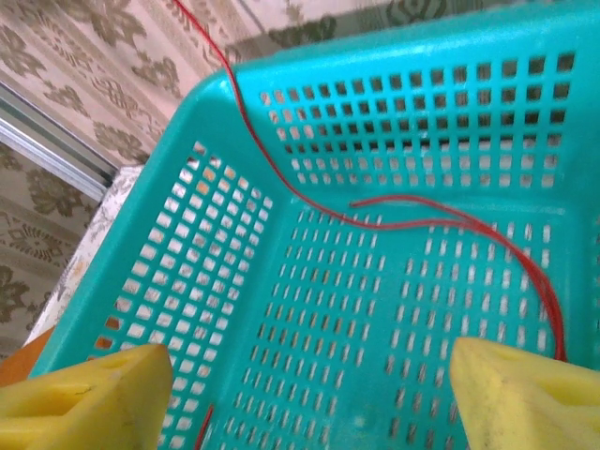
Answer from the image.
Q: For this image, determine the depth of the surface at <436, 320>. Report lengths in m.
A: 0.207
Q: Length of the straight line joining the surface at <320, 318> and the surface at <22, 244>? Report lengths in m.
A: 0.392
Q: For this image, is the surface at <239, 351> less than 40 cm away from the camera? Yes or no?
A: Yes.
